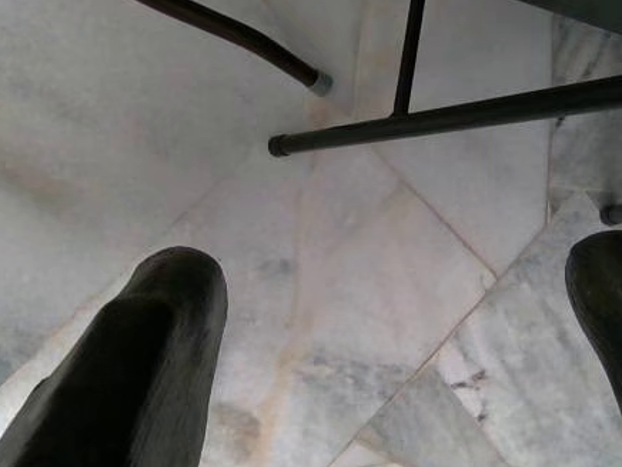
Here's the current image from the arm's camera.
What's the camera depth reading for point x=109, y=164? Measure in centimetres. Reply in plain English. The camera depth at point x=109, y=164 is 62.7 cm.
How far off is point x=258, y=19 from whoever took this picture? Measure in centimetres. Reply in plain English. In this image, the depth of point x=258, y=19 is roughly 65.2 cm.
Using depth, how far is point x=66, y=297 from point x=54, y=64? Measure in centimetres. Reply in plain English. In the real scene, point x=66, y=297 and point x=54, y=64 are separated by 24.7 cm, point to point.
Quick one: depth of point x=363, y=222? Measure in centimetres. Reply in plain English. The z-distance from the camera to point x=363, y=222 is 67.4 cm.
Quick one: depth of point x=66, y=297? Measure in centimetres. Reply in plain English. The distance between the camera and point x=66, y=297 comes out to 61.9 cm.
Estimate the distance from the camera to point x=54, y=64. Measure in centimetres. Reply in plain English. The camera sees point x=54, y=64 at a depth of 62.0 cm.
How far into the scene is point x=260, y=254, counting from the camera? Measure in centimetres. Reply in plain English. The distance from the camera to point x=260, y=254 is 65.2 cm.
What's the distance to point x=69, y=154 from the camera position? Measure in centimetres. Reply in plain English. The depth of point x=69, y=154 is 62.1 cm.
